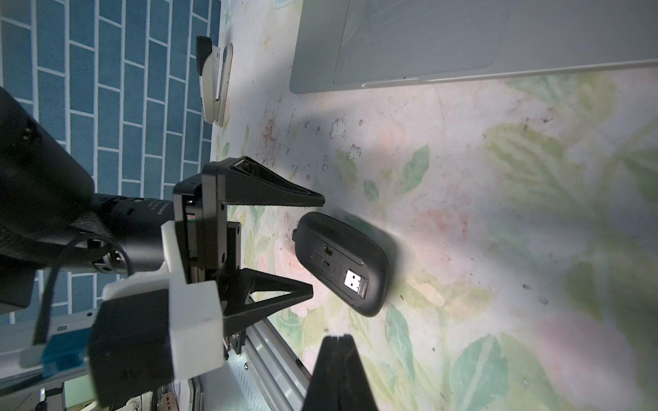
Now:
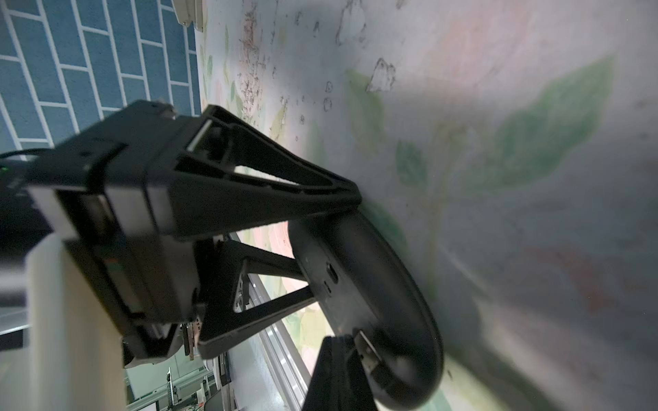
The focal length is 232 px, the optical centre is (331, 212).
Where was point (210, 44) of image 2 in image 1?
[228, 135]
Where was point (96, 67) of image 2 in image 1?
[126, 149]
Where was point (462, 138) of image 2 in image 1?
[391, 175]
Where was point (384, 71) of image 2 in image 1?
[355, 149]
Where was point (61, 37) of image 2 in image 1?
[104, 128]
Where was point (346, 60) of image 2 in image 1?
[335, 145]
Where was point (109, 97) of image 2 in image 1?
[131, 171]
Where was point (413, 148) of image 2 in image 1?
[371, 182]
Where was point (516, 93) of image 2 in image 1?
[406, 156]
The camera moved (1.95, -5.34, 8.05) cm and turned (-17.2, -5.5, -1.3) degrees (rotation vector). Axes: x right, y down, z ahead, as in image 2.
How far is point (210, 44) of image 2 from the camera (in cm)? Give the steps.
Same point in image 1: (228, 135)
Lens distortion: small, but non-square pixels can throw off triangulation
Estimated depth ≈ 35.1 cm
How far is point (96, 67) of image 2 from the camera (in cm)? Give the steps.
Same point in image 1: (126, 149)
Lens distortion: small, but non-square pixels can throw off triangulation
Estimated depth ≈ 44.6 cm
